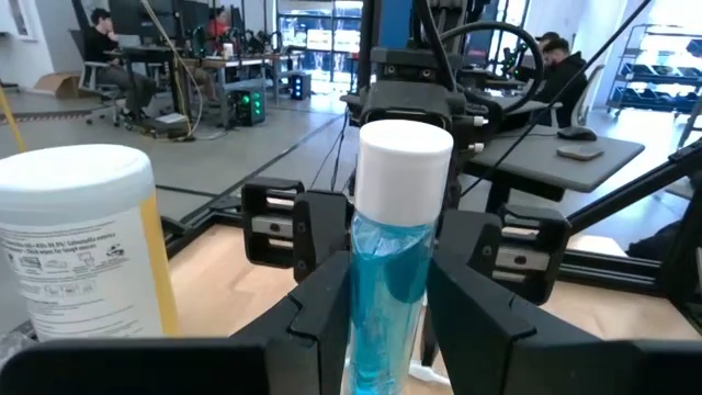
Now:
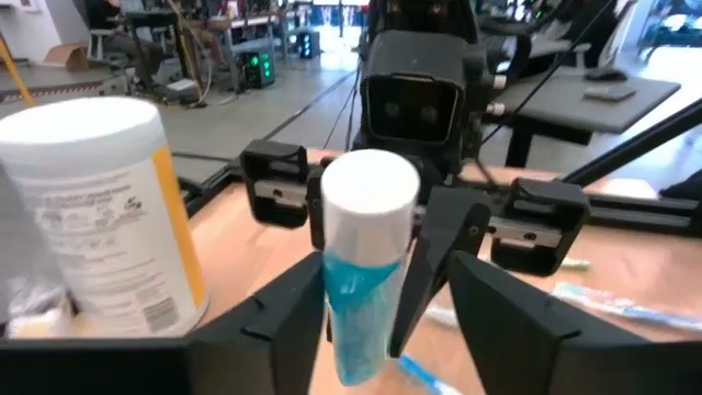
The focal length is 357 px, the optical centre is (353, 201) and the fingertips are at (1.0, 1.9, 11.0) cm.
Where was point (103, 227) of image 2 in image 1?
[82, 274]
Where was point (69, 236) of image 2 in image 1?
[45, 282]
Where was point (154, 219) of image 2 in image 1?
[135, 266]
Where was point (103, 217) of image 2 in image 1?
[84, 264]
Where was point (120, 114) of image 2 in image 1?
[112, 162]
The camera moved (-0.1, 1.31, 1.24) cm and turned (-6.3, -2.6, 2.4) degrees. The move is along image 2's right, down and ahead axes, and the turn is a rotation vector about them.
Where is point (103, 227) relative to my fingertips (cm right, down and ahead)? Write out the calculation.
Same point in image 1: (82, 274)
Lens distortion: small
Corrected for the turn = (82, 274) rotated by (6.3, 2.6, -2.4) degrees = (113, 243)
Shift in y = 243 - 227 = 16 px
Pixels from centre = 243 - 201 = 42 px
Depth = (focal length * move down - pixels from centre * move ahead) / shift = (357 * 1.31 - 42 * 1.24) / 16 = (467.67 - 52.08) / 16 = 415.59 / 16 = 26.0 cm
Right of the camera ≈ -18.5 cm
Down from the camera ≈ 2.0 cm
From the fingertips = (right, down, depth) - fingertips = (-18.5, 2.0, 26.0) - (1.0, 1.9, 11.0) = (-19.5, 0.1, 15.0) cm
If I closed now, would that point be between the fingertips? no
